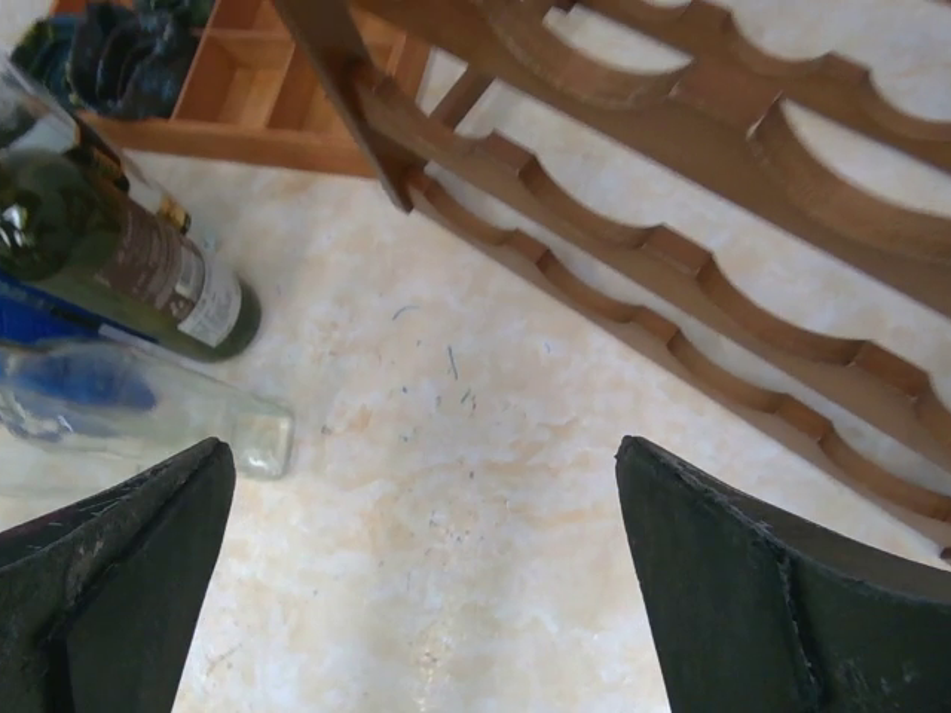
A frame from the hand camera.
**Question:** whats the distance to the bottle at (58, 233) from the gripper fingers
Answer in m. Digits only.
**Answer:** 0.268

